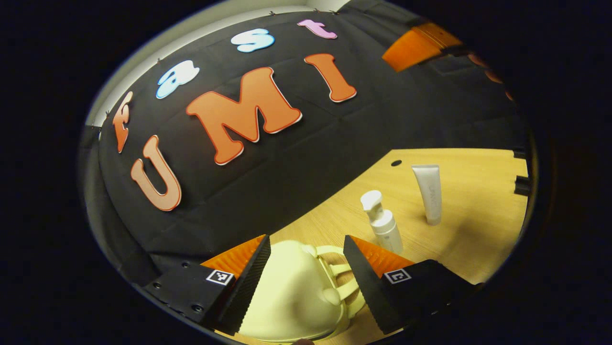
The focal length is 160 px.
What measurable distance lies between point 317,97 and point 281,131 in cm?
23.1

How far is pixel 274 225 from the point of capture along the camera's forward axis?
0.66m

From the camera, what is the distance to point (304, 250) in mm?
298

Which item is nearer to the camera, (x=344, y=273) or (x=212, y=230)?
(x=344, y=273)

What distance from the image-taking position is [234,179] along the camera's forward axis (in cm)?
56.4

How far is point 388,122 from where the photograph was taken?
0.70 metres

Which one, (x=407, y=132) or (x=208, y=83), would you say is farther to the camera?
(x=407, y=132)

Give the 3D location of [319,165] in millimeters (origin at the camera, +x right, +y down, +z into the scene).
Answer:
(63, -51, 661)

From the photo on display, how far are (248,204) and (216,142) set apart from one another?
12.32 inches

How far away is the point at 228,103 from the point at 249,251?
59.2 cm

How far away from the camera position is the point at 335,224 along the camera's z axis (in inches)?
21.02

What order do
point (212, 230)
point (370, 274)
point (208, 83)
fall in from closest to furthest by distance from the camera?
point (370, 274), point (208, 83), point (212, 230)

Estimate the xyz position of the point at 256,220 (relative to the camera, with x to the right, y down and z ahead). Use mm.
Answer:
(-212, 225, 631)

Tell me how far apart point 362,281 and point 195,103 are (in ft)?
2.36

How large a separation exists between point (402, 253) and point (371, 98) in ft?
2.59

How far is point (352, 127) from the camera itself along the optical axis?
66.2 centimetres

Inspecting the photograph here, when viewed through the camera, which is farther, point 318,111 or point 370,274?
point 318,111

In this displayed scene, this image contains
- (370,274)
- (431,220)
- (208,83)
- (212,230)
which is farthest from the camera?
(212,230)

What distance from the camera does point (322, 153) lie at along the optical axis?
65.3cm

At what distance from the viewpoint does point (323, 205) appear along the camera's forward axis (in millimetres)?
692

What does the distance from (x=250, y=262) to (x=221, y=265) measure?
2.1 cm

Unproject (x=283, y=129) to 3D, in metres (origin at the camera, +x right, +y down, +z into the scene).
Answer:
(-0.085, -0.208, 0.577)

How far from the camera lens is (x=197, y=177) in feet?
1.65
